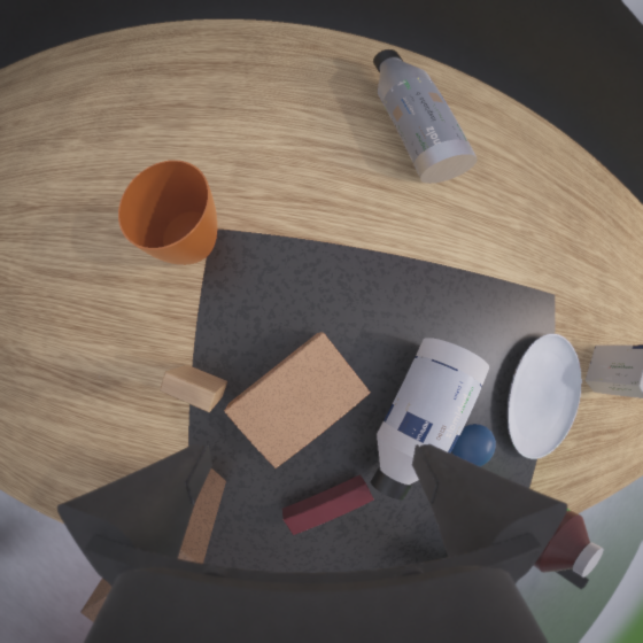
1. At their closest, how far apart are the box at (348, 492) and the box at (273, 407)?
5 cm
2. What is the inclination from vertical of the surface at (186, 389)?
89°
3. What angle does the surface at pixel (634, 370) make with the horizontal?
90°
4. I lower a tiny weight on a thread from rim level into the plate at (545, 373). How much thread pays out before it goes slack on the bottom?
1 cm
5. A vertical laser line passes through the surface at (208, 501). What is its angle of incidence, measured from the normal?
90°
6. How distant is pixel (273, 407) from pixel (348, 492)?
9 cm
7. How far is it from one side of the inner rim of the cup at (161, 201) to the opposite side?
6 cm
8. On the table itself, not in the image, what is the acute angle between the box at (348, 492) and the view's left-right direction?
23°
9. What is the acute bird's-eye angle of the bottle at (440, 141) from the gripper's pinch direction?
72°
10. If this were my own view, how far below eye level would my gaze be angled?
80°
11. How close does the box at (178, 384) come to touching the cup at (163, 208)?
7 cm
